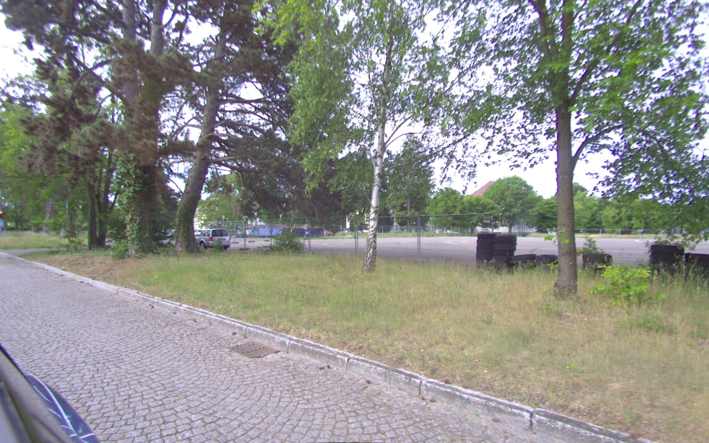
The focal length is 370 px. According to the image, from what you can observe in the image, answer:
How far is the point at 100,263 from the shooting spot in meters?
13.7

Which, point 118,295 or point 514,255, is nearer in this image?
point 118,295

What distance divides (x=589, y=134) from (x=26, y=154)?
72.9ft

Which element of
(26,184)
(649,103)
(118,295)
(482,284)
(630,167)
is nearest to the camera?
(649,103)

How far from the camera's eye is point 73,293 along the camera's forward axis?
902 cm

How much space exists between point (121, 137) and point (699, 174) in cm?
1242

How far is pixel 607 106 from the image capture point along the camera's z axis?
4.42 meters

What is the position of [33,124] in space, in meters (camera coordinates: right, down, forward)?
(-12.07, -3.55, 14.09)

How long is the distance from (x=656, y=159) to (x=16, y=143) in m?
24.7

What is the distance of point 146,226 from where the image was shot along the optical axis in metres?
14.3

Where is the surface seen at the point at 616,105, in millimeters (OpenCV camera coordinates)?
(3121, -1302, 4294)

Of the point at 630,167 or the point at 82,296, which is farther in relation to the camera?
the point at 82,296

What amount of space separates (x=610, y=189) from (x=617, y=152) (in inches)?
33.0

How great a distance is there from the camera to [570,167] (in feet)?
20.3

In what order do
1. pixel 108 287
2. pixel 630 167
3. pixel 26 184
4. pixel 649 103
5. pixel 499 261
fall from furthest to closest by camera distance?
pixel 26 184 > pixel 499 261 > pixel 108 287 > pixel 630 167 > pixel 649 103

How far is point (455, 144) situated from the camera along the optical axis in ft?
35.2

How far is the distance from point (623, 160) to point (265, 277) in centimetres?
825

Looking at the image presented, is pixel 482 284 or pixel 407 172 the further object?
pixel 407 172

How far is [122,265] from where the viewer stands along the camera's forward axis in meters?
12.6

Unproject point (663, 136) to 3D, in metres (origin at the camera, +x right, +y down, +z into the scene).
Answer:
(5.31, -1.37, 6.22)

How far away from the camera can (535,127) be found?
20.9ft

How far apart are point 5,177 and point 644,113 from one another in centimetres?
2790

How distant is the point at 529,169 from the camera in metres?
7.14
